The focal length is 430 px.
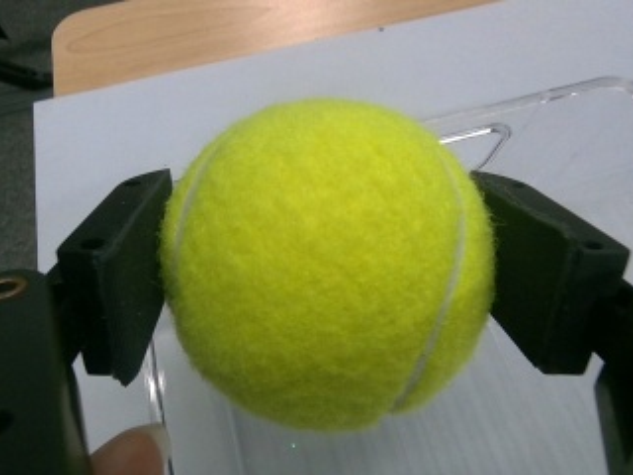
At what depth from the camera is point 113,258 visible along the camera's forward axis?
0.072m

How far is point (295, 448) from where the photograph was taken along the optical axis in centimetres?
15.9

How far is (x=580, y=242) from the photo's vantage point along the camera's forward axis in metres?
0.077

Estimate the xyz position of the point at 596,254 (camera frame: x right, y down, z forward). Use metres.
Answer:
(0.048, 0.003, 0.076)

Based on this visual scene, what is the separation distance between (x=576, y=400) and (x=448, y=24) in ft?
0.679

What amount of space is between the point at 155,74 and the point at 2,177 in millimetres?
1002

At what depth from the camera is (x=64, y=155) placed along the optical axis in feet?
0.720

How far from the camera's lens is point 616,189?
20.7 centimetres

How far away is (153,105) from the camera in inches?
9.16

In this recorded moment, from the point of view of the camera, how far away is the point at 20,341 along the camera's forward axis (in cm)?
5.9

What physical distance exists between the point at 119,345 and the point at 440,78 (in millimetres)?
218

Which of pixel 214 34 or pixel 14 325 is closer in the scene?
pixel 14 325

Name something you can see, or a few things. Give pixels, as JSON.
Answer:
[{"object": "tennis ball", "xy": [327, 262]}]

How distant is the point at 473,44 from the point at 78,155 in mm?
227

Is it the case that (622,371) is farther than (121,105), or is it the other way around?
(121,105)

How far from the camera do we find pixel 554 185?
207 millimetres

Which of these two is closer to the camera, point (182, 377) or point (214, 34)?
point (182, 377)

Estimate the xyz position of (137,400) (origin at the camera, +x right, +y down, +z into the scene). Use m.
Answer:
(-0.073, 0.066, 0.170)
